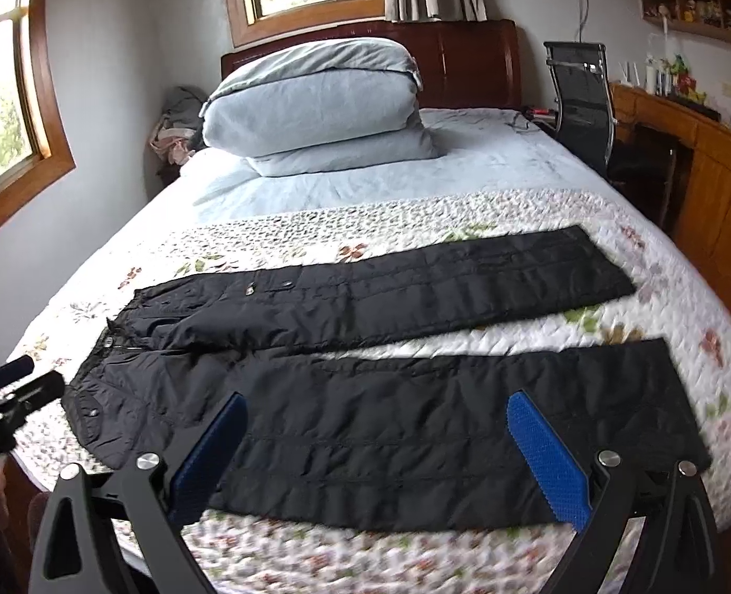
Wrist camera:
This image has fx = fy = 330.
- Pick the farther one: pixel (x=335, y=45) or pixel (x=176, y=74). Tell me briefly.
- Of pixel (x=335, y=45) and pixel (x=176, y=74), the one with the larger depth is pixel (x=176, y=74).
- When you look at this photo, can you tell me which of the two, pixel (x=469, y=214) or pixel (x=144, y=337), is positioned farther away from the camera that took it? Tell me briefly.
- As for pixel (x=469, y=214) and pixel (x=144, y=337), the farther away is pixel (x=469, y=214).
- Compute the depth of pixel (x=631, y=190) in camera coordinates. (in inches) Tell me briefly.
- The range from the camera to pixel (x=631, y=190) is 41.4 inches.
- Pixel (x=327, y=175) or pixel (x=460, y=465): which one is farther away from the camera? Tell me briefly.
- Of pixel (x=327, y=175) and pixel (x=460, y=465), the one sitting further away is pixel (x=327, y=175).
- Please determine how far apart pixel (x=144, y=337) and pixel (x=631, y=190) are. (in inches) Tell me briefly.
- The distance of pixel (x=144, y=337) from pixel (x=631, y=190) is about 71.3 inches.
